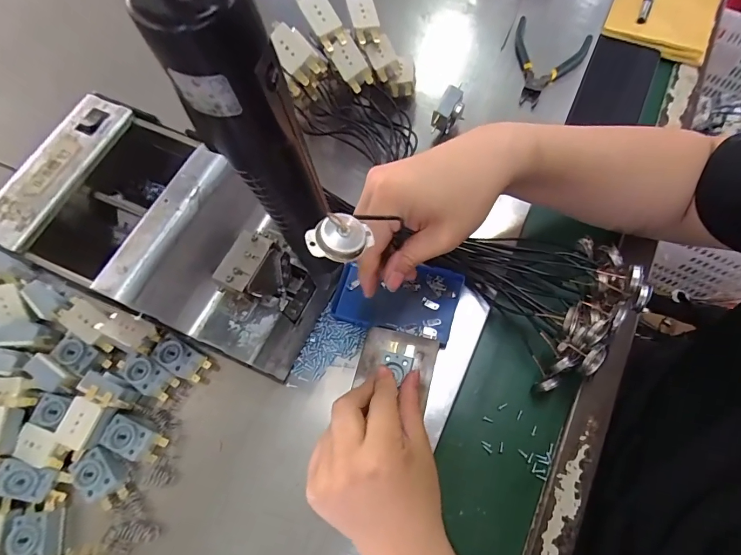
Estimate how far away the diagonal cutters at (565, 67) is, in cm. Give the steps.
Opposite edges: (523, 16), (522, 104)
True size ≈ 10.3 cm
Apparent size = √((523 - 522)² + (104 - 16)²) = 88 px
Focal length ≈ 400 px
Depth = focal length × true size / apparent size = 400 × 10.3 / 88 = 46.8 cm
